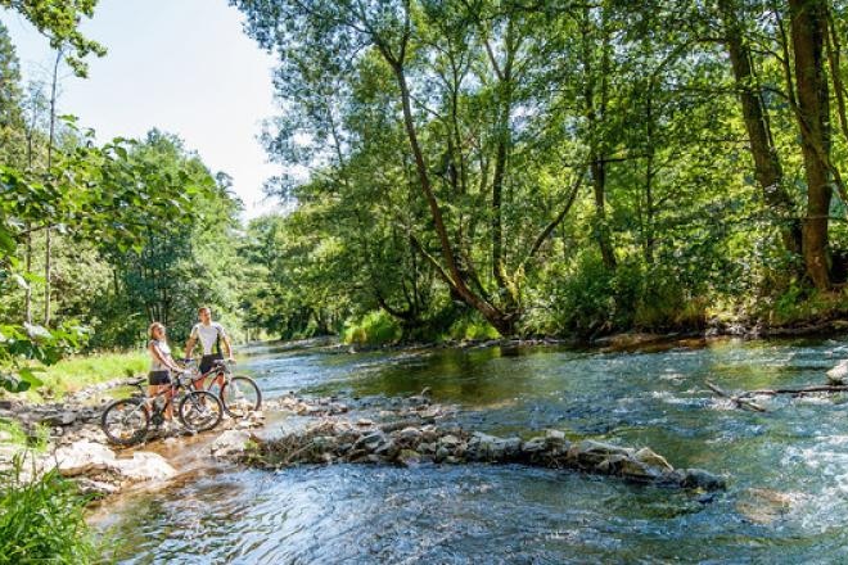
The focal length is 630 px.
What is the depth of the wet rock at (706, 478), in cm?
461.7
